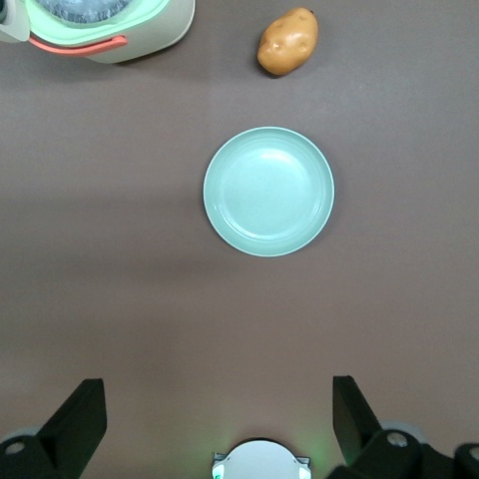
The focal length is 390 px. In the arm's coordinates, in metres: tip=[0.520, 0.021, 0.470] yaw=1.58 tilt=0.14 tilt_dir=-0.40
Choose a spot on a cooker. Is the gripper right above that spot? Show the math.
Cooker: pixel (138, 24)
Spot straight below the gripper: (257, 199)
Offset right in the image ≈ -0.127 m
Offset up in the image ≈ 0.219 m
Image right, in the arm's axes = (cos(yaw), sin(yaw)) = (cos(1.58), sin(1.58)) = (-0.009, 1.000)
Image up, in the arm's axes = (-sin(yaw), cos(yaw)) = (-1.000, -0.009)
Move = offset right × image right + offset up × image up = -0.127 × (-0.009, 1.000) + 0.219 × (-1.000, -0.009) = (-0.218, -0.129) m
Goal = tip + move = (0.520, 0.021) + (-0.218, -0.129) = (0.302, -0.108) m
Length of the move = √((-0.218)² + (-0.129)²) = 0.253 m
Lined up (within 0.02 m)? 0.253 ≥ 0.02, so no
